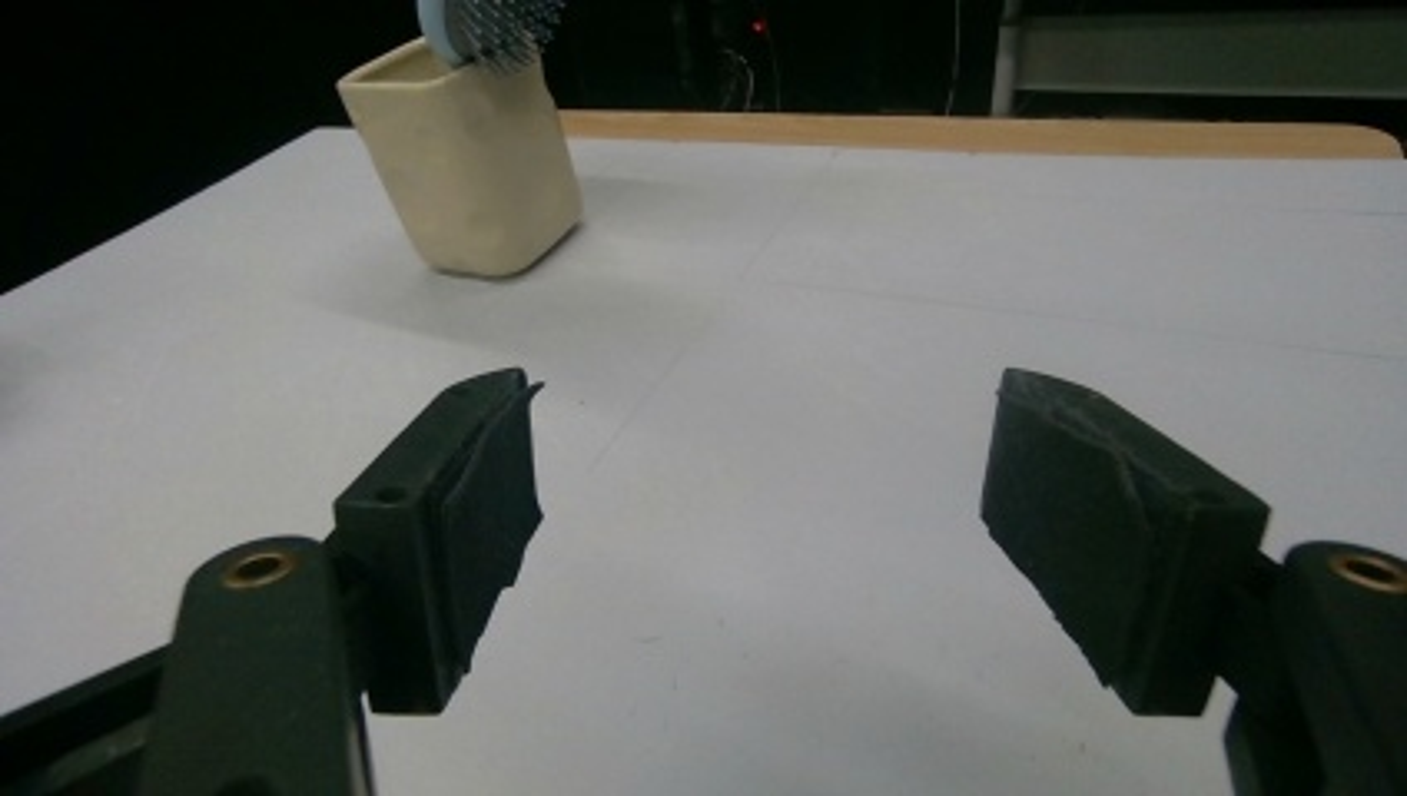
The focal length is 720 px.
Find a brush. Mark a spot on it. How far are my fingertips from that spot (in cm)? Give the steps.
Where the fingertips would meet: pixel (759, 439), depth ≈ 11.2 cm
Brush: pixel (489, 34), depth ≈ 31.5 cm
Ahead = object depth − fingertip depth = 31.5 − 11.2 = 20.3 cm
Right of the fingertips ≈ -10.2 cm
Down from the fingertips ≈ -16.6 cm
Total distance = √(ahead² + right² + down²) = √(20.3² + (-10.2)² + (-16.6)²) = 28.1 cm
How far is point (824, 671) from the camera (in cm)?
19.9
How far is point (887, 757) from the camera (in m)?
0.179
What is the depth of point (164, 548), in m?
0.280
